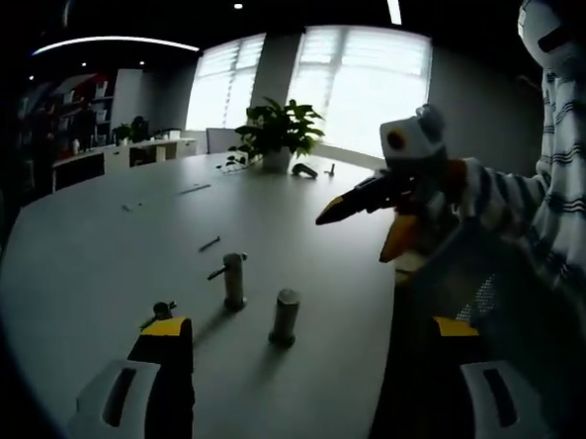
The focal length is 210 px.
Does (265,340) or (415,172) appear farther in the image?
(415,172)

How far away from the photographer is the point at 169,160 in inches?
39.08

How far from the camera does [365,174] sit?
146.5 centimetres

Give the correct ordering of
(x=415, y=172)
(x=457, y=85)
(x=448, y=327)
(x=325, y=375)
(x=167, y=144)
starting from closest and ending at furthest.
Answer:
(x=448, y=327), (x=325, y=375), (x=415, y=172), (x=457, y=85), (x=167, y=144)

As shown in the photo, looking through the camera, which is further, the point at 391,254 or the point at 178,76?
the point at 178,76

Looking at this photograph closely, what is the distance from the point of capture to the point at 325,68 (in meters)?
2.198

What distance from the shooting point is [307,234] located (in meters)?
0.420

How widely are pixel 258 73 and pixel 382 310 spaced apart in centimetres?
339.8

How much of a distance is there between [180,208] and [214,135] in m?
1.429

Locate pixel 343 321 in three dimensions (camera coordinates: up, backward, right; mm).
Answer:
(-120, -221, 58)

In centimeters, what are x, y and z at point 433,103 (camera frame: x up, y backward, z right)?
(136.0, -171.9, 156.3)

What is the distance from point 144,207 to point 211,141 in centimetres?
138.2

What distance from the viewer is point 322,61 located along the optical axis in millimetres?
2182

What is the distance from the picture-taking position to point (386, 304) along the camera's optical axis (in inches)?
10.04

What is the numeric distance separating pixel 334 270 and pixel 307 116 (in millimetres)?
804

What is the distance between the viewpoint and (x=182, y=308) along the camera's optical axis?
200 millimetres

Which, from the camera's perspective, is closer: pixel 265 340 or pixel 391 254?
pixel 391 254

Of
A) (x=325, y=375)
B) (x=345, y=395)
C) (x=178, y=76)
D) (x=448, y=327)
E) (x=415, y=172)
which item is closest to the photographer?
(x=448, y=327)

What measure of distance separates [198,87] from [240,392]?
15.273 ft

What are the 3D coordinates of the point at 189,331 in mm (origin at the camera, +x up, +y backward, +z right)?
(-56, -87, -54)

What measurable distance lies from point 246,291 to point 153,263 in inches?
5.97

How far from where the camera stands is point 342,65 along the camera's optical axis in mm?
2091

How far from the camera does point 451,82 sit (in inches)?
59.37
